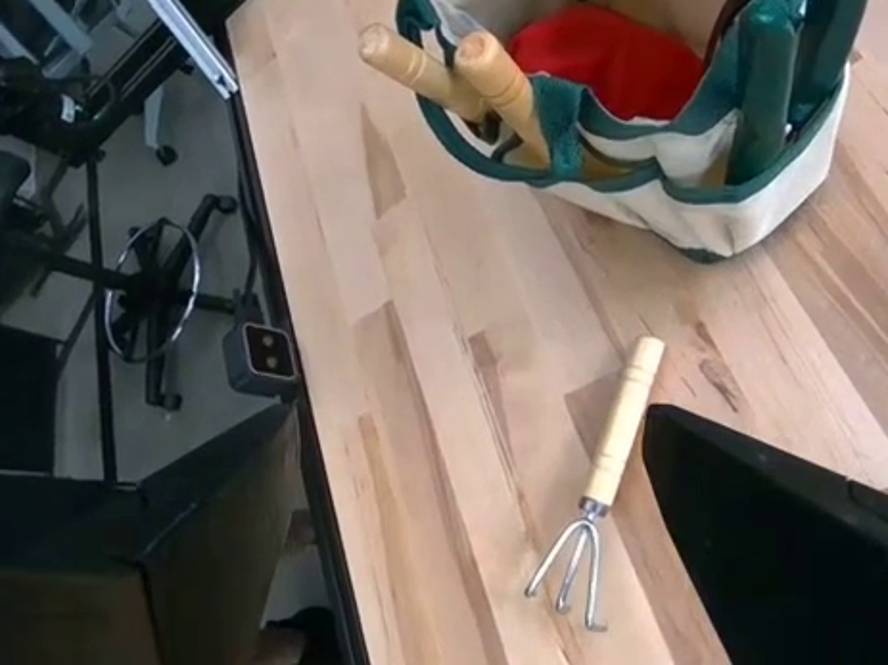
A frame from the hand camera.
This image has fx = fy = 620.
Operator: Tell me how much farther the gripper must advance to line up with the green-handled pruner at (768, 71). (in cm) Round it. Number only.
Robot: 11
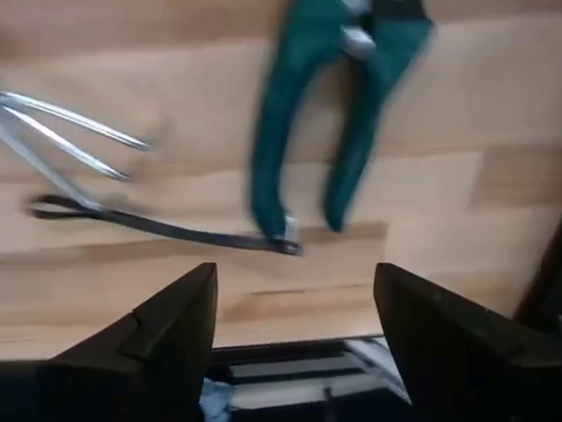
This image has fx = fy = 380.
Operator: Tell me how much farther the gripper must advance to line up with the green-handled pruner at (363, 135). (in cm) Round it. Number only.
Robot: 5
